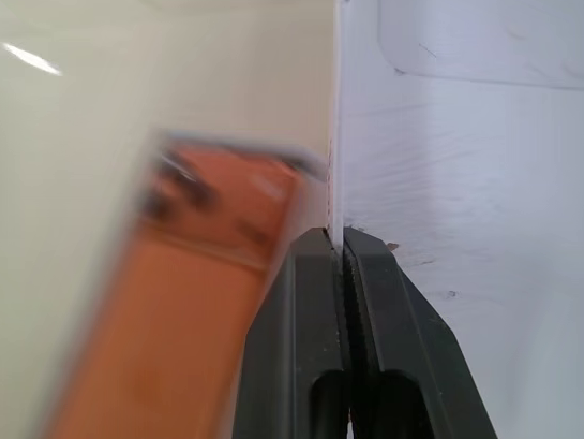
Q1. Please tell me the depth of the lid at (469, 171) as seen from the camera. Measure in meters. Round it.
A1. Around 0.11 m

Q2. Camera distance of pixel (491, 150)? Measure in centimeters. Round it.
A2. Around 11 cm

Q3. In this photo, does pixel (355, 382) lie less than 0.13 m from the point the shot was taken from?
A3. Yes

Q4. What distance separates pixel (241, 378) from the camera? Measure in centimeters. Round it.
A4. Around 6 cm

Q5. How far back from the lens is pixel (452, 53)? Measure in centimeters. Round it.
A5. Around 12 cm

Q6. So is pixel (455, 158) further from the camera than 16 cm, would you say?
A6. No

